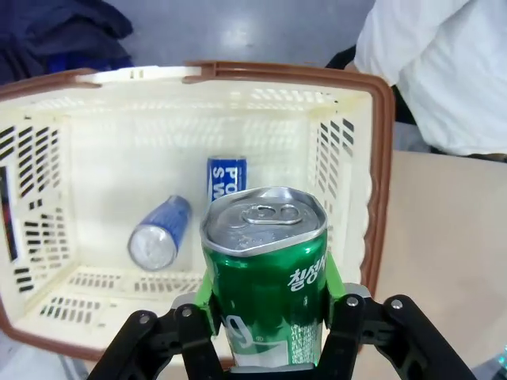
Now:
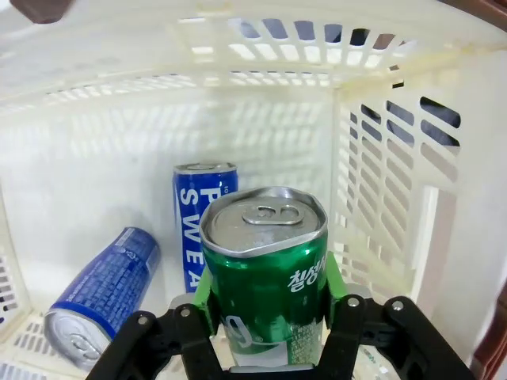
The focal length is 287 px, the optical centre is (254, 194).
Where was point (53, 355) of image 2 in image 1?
[104, 287]
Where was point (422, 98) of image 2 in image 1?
[345, 119]
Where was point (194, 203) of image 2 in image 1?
[221, 177]
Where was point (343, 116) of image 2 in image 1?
[312, 129]
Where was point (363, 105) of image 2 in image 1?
[321, 123]
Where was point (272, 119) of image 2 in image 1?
[269, 130]
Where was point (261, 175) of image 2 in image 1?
[261, 165]
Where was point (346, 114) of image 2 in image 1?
[314, 127]
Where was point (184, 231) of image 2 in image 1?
[213, 193]
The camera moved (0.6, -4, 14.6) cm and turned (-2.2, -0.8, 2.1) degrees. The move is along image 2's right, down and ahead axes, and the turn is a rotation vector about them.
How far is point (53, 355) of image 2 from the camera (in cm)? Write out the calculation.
Match in image 1: (104, 287)
Lens distortion: too large to triangulate
Estimated depth: about 20.5 cm
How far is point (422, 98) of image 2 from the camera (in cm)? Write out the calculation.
Match in image 1: (345, 119)
Lens distortion: too large to triangulate
Estimated depth: about 12.4 cm
